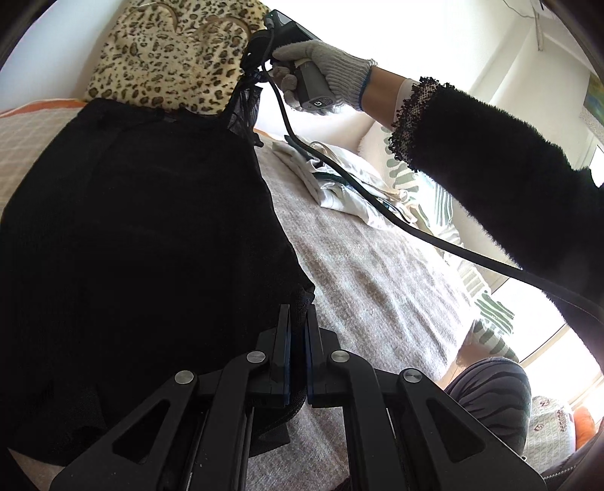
Input: is the surface at (449, 302) behind the surface at (332, 375) depth-wise
(yes/no)
Output: Yes.
Input: Is a bed visible? (yes/no)
Output: Yes.
Input: Is it the case that the surface at (198, 113) is closer to the camera than the surface at (322, 230)? (yes/no)
Output: No.
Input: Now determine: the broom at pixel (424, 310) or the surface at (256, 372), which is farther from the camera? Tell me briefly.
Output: I don't see a broom.
